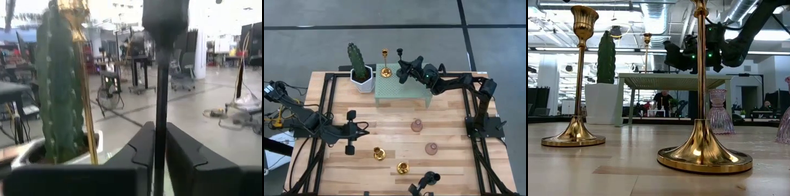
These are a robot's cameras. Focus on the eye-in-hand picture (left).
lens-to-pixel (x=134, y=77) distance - 4.6 m
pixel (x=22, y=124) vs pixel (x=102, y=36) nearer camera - Pixel (x=22, y=124)
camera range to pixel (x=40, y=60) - 0.3 m
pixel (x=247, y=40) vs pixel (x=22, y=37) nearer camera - Pixel (x=247, y=40)
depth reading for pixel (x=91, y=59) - 5.3 m
